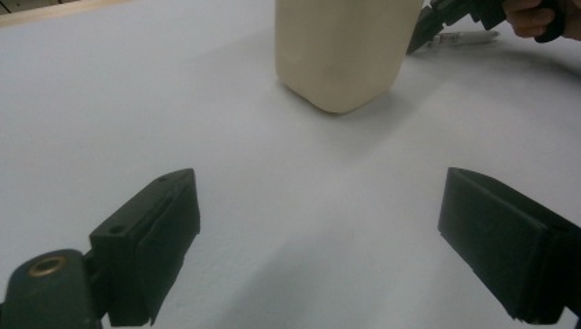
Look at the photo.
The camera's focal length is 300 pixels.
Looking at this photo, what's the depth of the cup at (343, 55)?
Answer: 18cm
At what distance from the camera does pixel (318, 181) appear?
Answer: 18cm
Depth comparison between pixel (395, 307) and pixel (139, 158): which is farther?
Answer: Pixel (139, 158)
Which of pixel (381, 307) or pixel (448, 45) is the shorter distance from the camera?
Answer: Pixel (381, 307)
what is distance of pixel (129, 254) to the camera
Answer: 6cm
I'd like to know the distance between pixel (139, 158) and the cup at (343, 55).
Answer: 14cm
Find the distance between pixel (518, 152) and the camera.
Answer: 21cm
